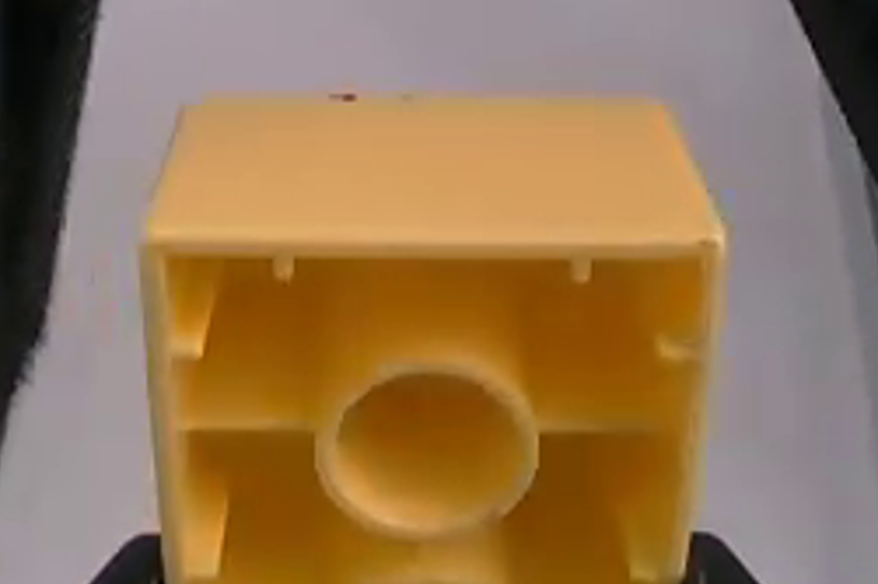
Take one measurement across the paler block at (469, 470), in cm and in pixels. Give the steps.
Physical span ≈ 3.1 cm
Edges: (159, 470), (694, 470)
Span in pixels = 694 - 159 = 535 px
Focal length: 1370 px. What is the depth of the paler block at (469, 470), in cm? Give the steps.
Distance from the camera = focal length * physical span / span in pixels = 1370 * 3.1 / 535 = 7.9 cm
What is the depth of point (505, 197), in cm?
7.9
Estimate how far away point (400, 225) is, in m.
0.076
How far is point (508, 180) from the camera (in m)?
0.082
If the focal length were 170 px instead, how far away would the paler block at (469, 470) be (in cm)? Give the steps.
Distance from the camera = focal length * physical span / span in pixels = 170 * 3.1 / 535 = 1.0 cm
